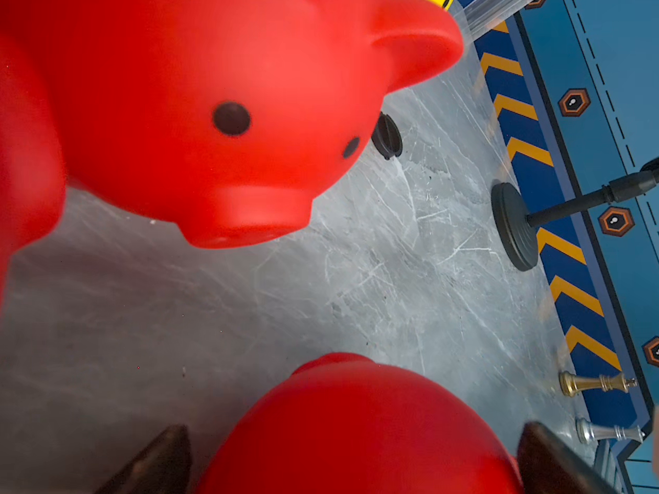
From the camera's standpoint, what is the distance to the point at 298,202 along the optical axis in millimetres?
97

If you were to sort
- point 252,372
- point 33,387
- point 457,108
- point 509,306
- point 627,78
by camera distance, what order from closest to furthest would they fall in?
1. point 33,387
2. point 252,372
3. point 509,306
4. point 457,108
5. point 627,78

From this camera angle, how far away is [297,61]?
0.07 m

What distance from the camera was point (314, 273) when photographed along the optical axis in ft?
0.58

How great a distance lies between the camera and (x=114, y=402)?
110 millimetres

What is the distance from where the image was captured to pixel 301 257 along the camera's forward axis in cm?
17.4

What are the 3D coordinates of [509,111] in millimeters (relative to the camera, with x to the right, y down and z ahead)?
(335, -236, 626)

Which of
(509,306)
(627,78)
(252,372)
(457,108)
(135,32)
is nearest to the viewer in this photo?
(135,32)

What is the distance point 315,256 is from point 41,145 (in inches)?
4.87

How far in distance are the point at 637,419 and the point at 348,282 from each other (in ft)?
2.01

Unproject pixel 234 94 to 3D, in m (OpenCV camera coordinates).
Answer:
(-0.019, -0.029, 0.073)

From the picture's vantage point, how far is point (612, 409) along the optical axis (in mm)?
513

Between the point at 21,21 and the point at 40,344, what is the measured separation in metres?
0.07

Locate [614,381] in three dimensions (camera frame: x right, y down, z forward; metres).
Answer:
(0.353, 0.156, 0.408)

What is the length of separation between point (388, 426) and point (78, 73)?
9.3 cm

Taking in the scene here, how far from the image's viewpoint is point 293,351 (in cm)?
15.9

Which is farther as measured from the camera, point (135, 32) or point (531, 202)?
point (531, 202)

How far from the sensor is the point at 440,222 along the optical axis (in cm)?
29.3

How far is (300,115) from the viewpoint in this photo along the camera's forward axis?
0.08 metres

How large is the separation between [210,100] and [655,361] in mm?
705

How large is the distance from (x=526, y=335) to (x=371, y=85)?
1.286 ft

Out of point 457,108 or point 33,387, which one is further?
point 457,108

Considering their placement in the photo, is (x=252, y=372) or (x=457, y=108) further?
(x=457, y=108)
